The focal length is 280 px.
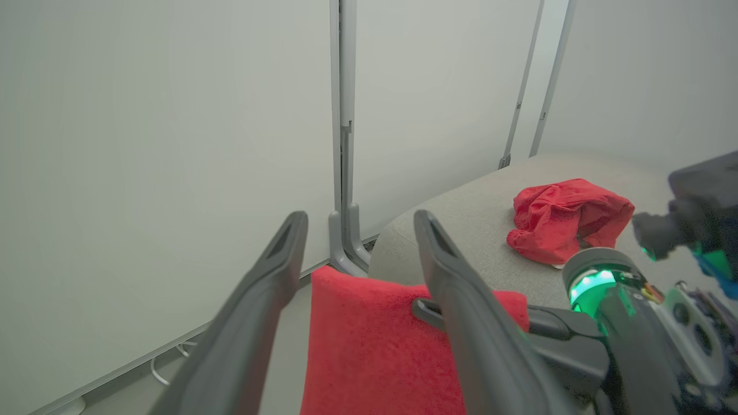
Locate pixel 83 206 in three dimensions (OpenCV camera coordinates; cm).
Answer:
(-46.9, 1.1, 44.1)

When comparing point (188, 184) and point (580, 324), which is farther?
point (188, 184)

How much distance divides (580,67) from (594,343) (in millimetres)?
1449

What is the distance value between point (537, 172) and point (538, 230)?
1.662ft

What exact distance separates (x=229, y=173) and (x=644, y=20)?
1.479 meters

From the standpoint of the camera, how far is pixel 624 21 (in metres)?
1.003

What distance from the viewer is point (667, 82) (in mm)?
967

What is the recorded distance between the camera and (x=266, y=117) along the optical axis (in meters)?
0.611

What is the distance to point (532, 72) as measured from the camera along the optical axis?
4.251 feet

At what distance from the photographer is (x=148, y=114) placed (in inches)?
18.31

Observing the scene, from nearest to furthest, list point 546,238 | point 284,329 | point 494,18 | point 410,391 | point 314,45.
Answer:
point 410,391, point 546,238, point 314,45, point 284,329, point 494,18

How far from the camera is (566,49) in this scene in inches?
46.31

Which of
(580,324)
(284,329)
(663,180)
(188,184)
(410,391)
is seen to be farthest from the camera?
(663,180)

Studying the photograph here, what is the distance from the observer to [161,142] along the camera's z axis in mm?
491

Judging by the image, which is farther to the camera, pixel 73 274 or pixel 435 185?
pixel 435 185

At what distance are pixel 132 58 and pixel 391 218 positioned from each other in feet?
2.743

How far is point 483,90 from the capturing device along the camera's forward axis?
1.166 meters

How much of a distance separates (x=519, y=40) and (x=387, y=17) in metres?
0.805

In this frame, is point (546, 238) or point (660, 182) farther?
point (660, 182)

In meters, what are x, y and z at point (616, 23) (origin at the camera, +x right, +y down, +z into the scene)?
(0.949, -0.677, 1.025)

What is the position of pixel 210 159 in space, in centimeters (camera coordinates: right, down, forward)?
(-31.7, -7.9, 55.8)

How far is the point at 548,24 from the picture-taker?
119.7 cm

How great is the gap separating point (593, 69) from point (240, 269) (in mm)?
1493
